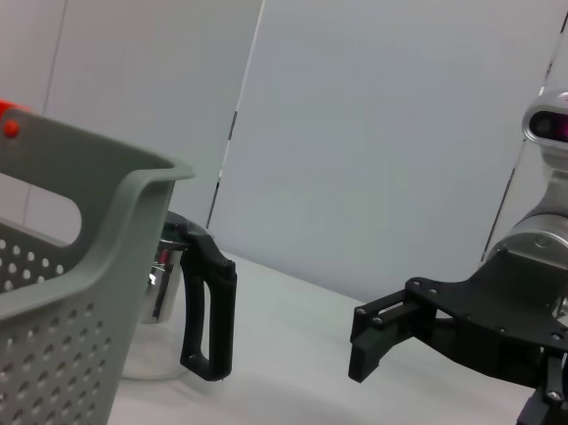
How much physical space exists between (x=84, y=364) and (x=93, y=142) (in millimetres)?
118

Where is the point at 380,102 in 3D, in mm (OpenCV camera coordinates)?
(132, -151, 825)

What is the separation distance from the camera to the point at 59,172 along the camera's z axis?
309 millimetres

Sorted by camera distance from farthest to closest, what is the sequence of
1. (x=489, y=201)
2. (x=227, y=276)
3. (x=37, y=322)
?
(x=489, y=201) → (x=227, y=276) → (x=37, y=322)

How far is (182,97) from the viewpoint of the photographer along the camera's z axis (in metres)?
0.730

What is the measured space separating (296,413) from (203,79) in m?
0.452

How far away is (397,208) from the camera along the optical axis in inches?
32.87

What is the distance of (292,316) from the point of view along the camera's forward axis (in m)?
0.704

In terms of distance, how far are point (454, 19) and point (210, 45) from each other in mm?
319

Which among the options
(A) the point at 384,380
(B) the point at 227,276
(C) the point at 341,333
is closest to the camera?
(B) the point at 227,276

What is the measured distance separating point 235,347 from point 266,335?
59mm

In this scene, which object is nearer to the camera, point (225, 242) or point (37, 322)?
point (37, 322)

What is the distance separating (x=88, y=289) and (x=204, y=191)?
2.174ft

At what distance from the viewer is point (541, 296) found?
365 millimetres

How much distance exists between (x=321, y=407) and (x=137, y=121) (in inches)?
14.17

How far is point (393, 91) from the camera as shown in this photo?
0.820 metres

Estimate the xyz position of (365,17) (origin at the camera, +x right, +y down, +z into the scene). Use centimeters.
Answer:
(10.9, -26.4, 81.7)

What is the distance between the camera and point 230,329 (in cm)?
44.9

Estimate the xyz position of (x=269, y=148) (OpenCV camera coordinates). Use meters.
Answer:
(-0.021, -0.093, 0.867)

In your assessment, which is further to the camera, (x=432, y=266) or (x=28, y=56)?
(x=432, y=266)

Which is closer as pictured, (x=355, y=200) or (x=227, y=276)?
(x=227, y=276)

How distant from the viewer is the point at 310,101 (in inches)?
33.31

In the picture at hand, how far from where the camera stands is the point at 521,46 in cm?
77.9
